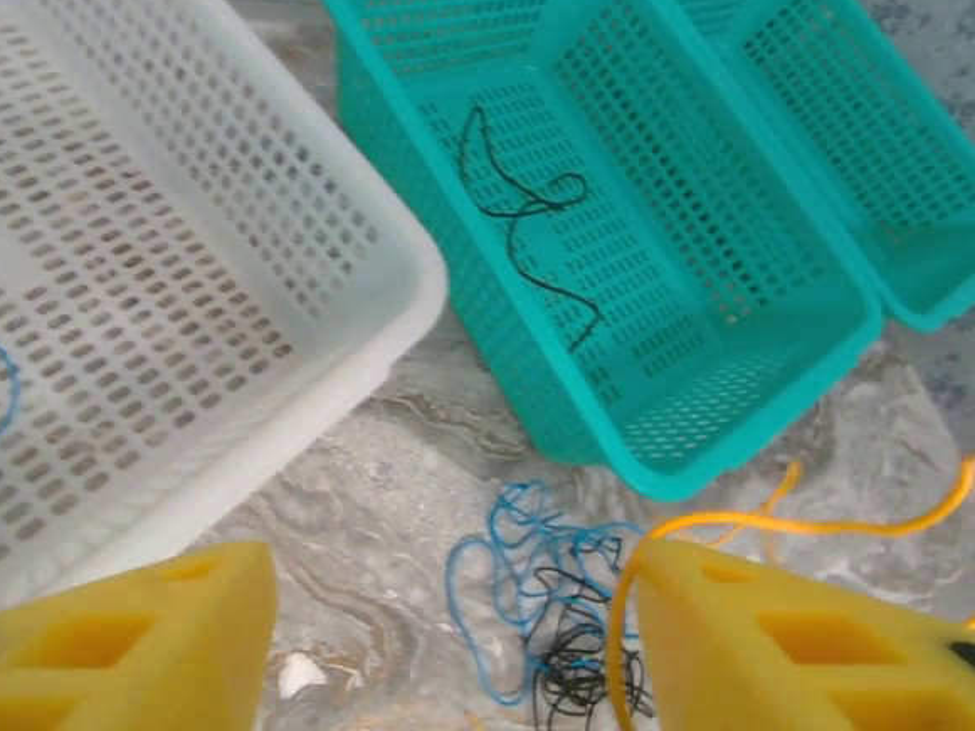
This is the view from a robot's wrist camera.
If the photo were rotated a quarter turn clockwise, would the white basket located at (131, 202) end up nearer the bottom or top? Top.
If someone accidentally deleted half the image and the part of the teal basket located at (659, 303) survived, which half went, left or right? Left.
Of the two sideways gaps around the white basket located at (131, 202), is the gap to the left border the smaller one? Yes.
